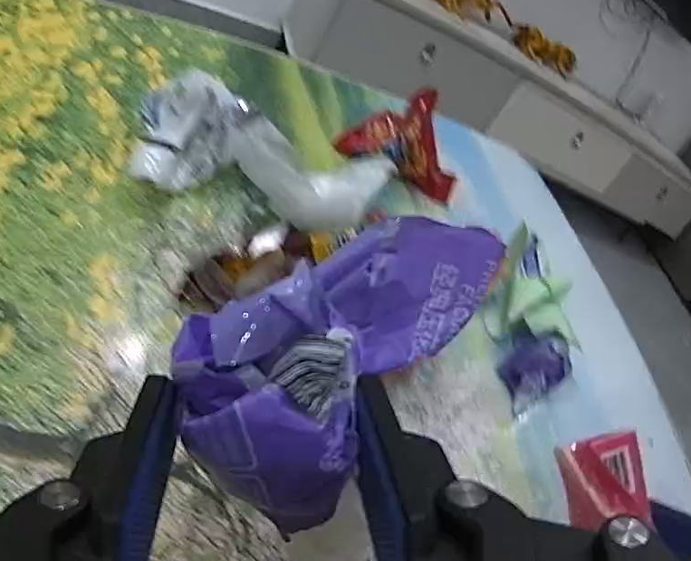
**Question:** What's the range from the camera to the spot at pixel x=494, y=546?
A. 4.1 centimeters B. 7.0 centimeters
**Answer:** B. 7.0 centimeters

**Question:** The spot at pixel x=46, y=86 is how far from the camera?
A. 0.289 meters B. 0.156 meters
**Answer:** A. 0.289 meters

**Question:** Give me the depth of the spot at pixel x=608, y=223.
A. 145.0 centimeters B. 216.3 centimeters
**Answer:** B. 216.3 centimeters

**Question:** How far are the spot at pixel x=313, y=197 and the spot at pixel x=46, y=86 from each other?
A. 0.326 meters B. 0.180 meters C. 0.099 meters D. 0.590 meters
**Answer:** B. 0.180 meters

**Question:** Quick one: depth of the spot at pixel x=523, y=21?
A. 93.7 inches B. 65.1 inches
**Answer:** B. 65.1 inches

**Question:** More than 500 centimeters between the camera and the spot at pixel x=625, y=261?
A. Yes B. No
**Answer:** B. No

